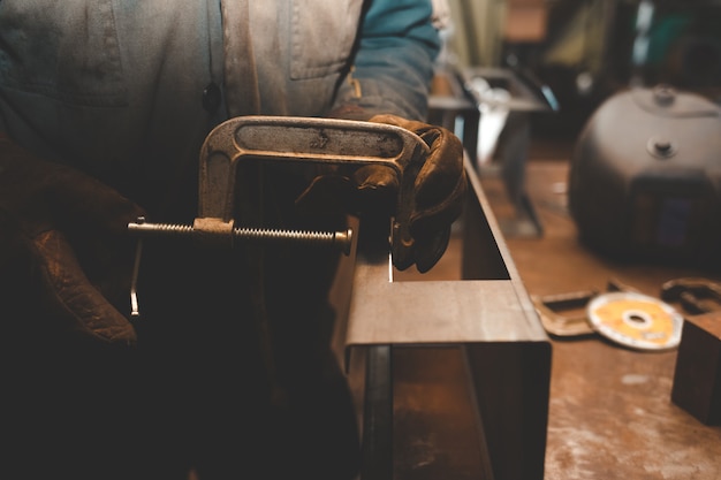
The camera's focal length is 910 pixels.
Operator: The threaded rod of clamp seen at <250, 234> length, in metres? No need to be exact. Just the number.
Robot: 0.19
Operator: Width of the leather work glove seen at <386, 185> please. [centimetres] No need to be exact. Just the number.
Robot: 13
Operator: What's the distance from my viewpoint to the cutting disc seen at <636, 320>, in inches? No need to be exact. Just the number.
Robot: 50
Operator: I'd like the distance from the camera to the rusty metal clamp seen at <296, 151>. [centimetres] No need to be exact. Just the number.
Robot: 76
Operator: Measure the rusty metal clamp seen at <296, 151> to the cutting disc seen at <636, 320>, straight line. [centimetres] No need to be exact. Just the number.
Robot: 71
